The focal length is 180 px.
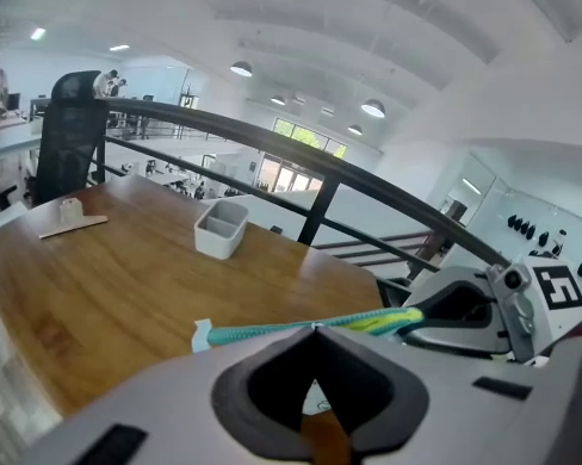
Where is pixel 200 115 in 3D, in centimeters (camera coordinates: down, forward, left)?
(-44.4, 58.7, 34.9)

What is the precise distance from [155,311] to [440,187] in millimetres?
3568

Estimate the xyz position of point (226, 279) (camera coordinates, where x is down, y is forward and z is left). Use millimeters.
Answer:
(95, 353, 134)

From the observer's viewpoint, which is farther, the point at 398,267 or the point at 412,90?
the point at 412,90

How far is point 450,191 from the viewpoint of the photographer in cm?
246.0

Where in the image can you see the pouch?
(242,334)

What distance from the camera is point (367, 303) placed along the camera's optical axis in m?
0.416

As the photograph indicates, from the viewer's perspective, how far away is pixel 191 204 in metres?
0.562

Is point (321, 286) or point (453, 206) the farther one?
point (453, 206)

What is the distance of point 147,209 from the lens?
0.455 m

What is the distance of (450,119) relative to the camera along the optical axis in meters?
2.179

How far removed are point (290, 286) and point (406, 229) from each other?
2.137 m

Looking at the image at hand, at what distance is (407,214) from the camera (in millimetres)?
577

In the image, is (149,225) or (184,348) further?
(149,225)

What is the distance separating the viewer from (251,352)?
0.228 ft

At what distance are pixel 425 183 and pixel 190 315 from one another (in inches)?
149.08

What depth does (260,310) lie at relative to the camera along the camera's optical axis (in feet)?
1.036

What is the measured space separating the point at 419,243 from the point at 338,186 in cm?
203.9
